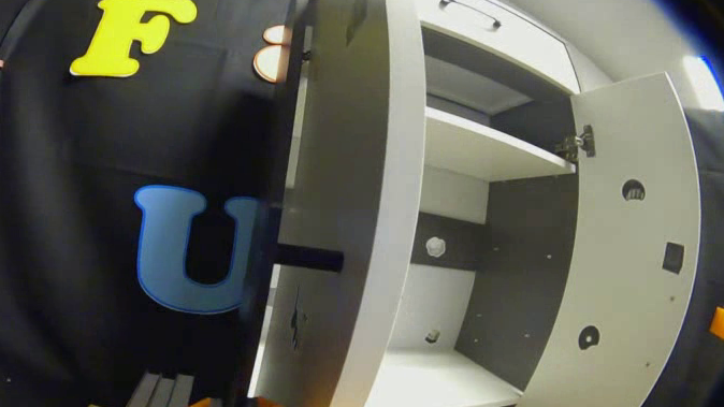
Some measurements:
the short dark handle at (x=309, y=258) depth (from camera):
9.3 cm
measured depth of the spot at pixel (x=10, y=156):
11.7 cm
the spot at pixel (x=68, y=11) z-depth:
13.2 cm
